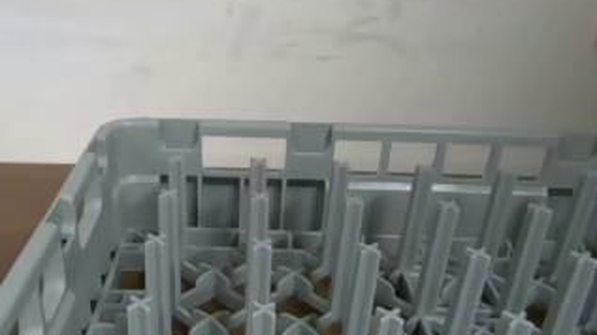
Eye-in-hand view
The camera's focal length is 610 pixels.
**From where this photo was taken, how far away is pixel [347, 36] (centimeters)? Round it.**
around 60 cm

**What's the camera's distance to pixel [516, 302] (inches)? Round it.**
around 15 in

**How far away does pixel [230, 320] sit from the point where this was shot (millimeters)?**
around 368 mm

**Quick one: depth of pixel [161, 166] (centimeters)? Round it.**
around 45 cm

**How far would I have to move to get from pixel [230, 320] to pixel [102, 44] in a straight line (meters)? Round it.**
around 0.33 m

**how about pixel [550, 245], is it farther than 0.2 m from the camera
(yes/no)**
yes

